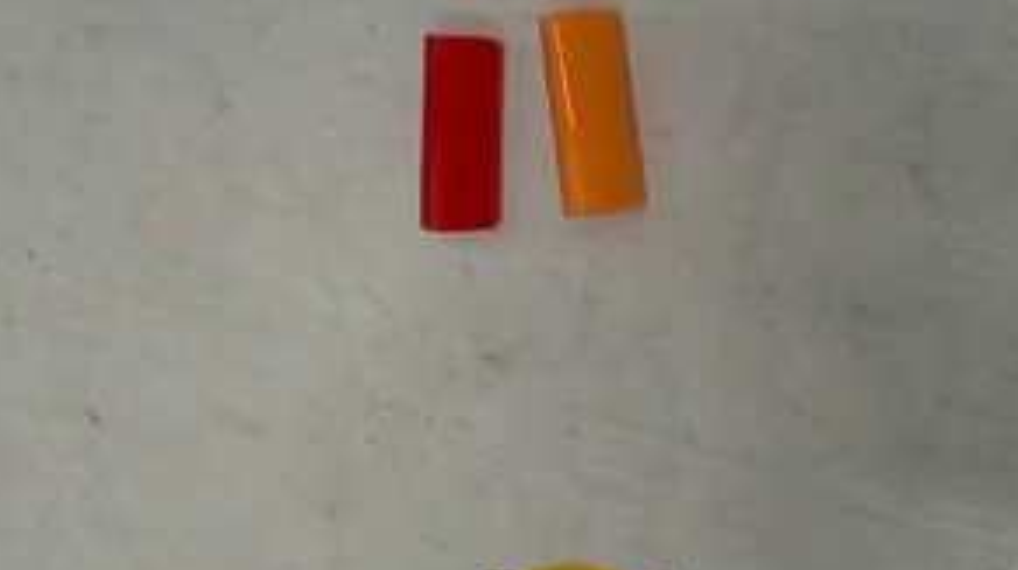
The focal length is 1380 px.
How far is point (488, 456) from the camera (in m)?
0.241
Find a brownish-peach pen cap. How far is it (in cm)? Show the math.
Pixel: (585, 43)
Edges: (578, 12), (605, 210)
Span in the image = √((605 - 578)² + (210 - 12)²) = 200 px
True span ≈ 2.9 cm
Distance = focal length · true span / span in the image = 1380 · 2.9 / 200 = 20.0 cm
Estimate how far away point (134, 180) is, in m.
0.256
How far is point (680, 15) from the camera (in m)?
0.204
